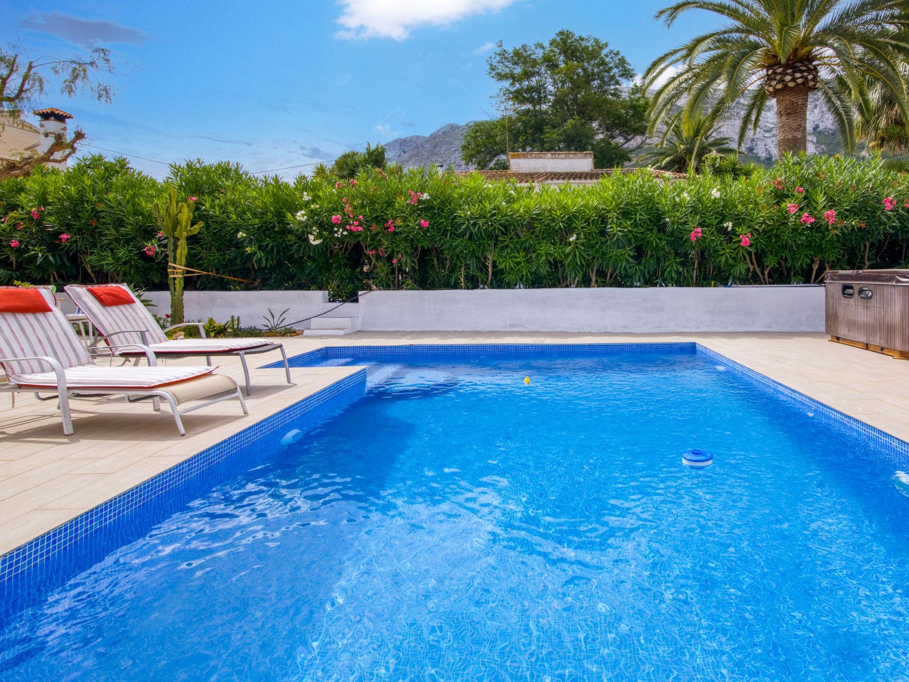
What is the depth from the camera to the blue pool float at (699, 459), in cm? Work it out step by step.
Edge pixels: (681, 457), (713, 457)
Real size across the line of sight ≈ 21.1 cm
Size in pixels = 713 − 681 = 32 px
Focal length ≈ 590 px
Depth = focal length × real size / size in pixels = 590 × 21.1 / 32 = 389.0 cm
